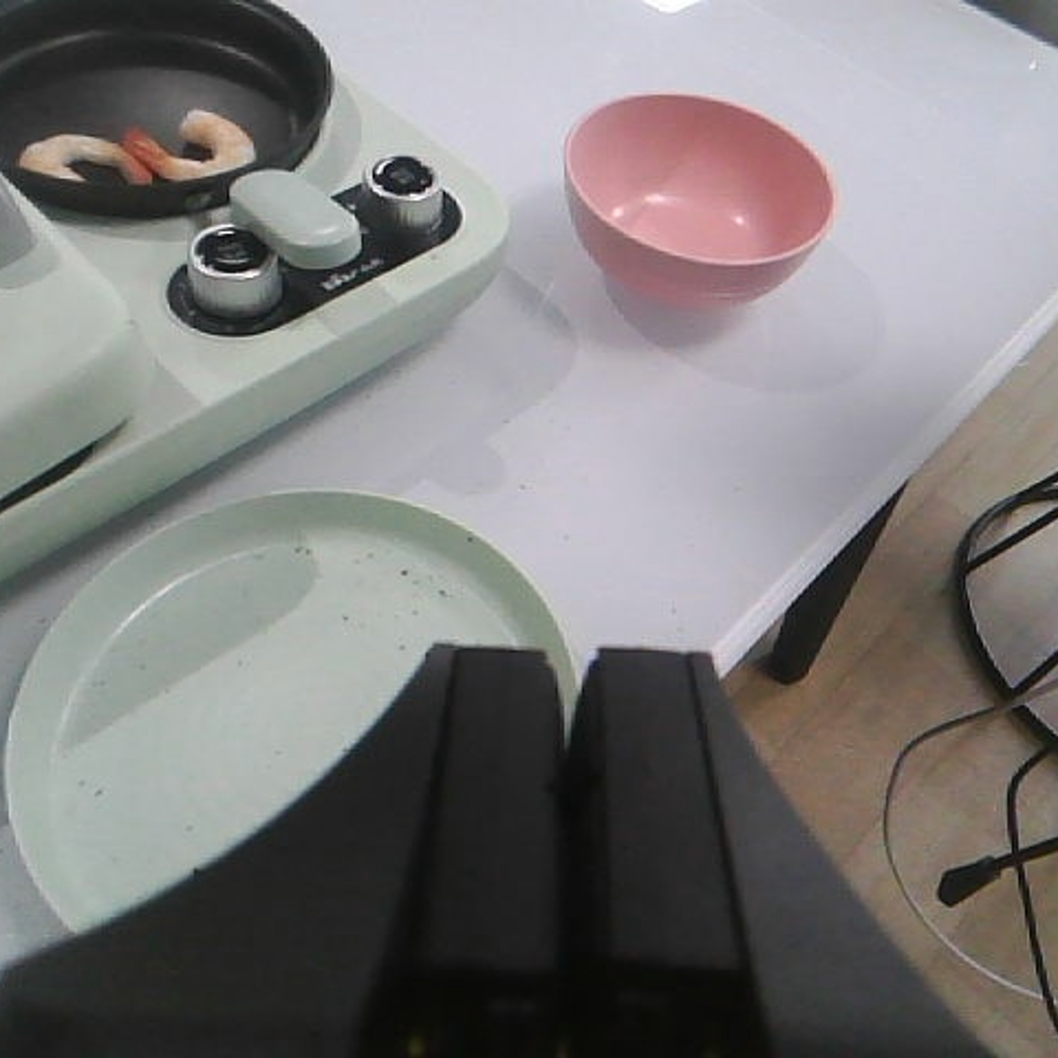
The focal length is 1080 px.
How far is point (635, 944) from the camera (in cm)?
6.9
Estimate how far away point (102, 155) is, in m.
0.47
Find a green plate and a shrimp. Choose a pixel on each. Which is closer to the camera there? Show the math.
Green plate: at (243, 662), depth ≈ 39.2 cm
Shrimp: at (124, 162), depth ≈ 46.8 cm
Compare the depths: 39.2 < 46.8
Answer: green plate
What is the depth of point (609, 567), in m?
0.45
